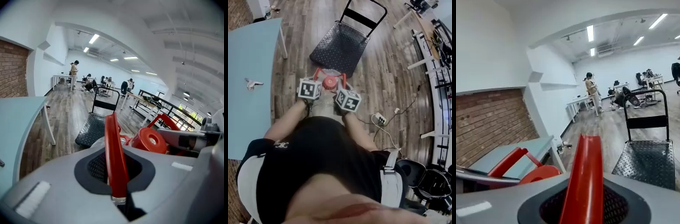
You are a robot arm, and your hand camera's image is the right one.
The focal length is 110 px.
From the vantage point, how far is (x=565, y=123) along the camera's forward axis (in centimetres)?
338.1

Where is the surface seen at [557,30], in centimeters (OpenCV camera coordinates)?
(-21.0, -135.6, 159.5)

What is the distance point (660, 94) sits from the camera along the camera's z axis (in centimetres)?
311.7

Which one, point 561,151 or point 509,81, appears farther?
point 561,151

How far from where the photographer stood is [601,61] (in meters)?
6.060

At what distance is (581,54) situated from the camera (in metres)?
5.995

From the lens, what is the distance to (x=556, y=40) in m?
3.837

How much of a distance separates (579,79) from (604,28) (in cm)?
328.5

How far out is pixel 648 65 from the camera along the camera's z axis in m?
5.190

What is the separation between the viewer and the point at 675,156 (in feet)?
2.745

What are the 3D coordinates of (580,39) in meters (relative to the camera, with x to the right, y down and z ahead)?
(0.452, -3.244, 4.362)

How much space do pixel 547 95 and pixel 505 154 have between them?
206.8 cm

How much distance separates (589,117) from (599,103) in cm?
64.9

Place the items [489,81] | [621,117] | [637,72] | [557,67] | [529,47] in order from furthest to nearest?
1. [637,72]
2. [557,67]
3. [621,117]
4. [529,47]
5. [489,81]

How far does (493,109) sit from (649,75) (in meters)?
5.686

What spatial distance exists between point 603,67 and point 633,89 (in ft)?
7.536

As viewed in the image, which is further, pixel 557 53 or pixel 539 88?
pixel 557 53

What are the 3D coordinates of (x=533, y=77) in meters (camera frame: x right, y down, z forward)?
(-0.621, -0.611, 1.925)

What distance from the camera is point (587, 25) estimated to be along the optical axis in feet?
5.208

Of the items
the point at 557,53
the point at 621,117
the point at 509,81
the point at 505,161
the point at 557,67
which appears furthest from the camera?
the point at 557,53

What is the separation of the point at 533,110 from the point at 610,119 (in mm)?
2041

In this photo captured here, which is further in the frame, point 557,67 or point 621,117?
point 557,67

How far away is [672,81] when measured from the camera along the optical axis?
4720 millimetres
